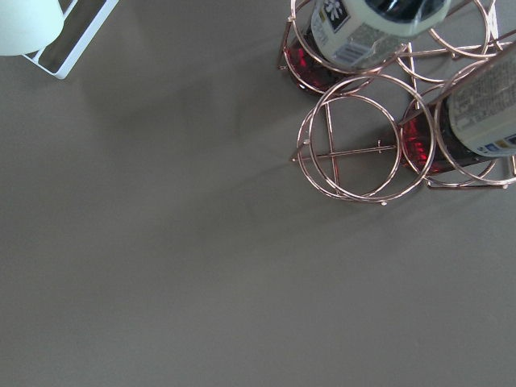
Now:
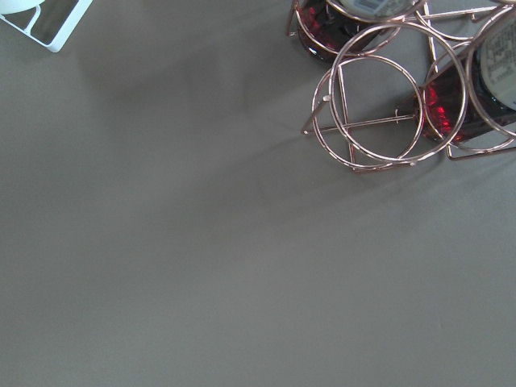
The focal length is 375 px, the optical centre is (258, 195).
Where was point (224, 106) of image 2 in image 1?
[218, 134]
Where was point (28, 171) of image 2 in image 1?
[33, 190]
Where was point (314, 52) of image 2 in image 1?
[303, 87]
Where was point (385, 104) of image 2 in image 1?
[370, 133]
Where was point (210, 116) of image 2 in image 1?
[205, 142]
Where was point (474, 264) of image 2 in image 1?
[449, 287]
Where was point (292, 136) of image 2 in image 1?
[281, 163]
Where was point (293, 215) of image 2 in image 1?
[280, 237]
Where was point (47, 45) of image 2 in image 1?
[54, 73]
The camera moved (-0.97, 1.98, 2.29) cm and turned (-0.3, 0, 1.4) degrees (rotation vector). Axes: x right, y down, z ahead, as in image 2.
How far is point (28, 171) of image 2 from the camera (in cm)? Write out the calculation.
Same point in image 1: (33, 190)
Lens distortion: small
Without the rotation = (33, 190) rotated by (0.3, 0, -1.4) degrees = (33, 194)
Shift in y = 194 - 171 = 23 px
Pixels from centre = 194 - 195 = -1 px
Depth = (focal length * move down - pixels from centre * move ahead) / shift = (375 * 1.98 - (-1) * 2.29) / 23 = (742.5 - (-2.29)) / 23 = 744.79 / 23 = 32.4 cm
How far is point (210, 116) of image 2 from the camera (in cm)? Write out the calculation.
Same point in image 1: (205, 142)
Lens distortion: small
Without the rotation = (205, 142) rotated by (0.3, 0, -1.4) degrees = (204, 141)
Shift in y = 141 - 116 = 25 px
Pixels from centre = 141 - 195 = -54 px
Depth = (focal length * move down - pixels from centre * move ahead) / shift = (375 * 1.98 - (-54) * 2.29) / 25 = (742.5 - (-123.66)) / 25 = 866.16 / 25 = 34.6 cm
